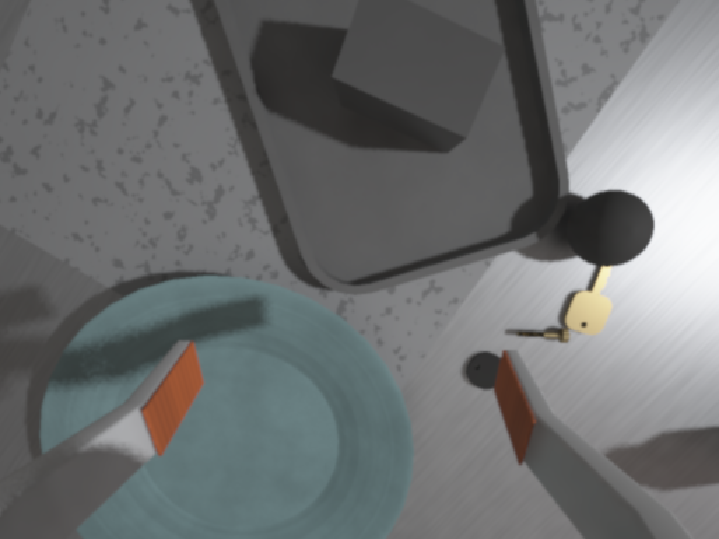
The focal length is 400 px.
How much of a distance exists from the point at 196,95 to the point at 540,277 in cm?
23.1

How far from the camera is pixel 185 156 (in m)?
0.24

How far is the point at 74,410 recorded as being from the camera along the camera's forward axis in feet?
0.83

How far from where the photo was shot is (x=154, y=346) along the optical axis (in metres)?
0.25

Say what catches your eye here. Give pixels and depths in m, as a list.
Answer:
- ball (610,228): 0.199 m
- tray (362,167): 0.237 m
- plate (249,445): 0.264 m
- key (483,370): 0.251 m
- bolt (558,335): 0.242 m

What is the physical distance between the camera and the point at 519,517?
268 millimetres

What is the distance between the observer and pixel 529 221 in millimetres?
237

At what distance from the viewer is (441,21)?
0.18 m

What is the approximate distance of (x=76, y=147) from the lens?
0.25 meters

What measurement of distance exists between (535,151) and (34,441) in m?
0.37

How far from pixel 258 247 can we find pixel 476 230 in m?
0.13

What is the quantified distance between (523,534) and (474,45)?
0.31 metres

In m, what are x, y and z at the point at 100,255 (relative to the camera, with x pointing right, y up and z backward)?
(-0.157, 0.007, -0.254)

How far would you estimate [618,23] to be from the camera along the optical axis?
22.3 cm

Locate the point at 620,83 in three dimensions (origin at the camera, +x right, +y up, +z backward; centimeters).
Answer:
(15.1, 10.6, -22.7)
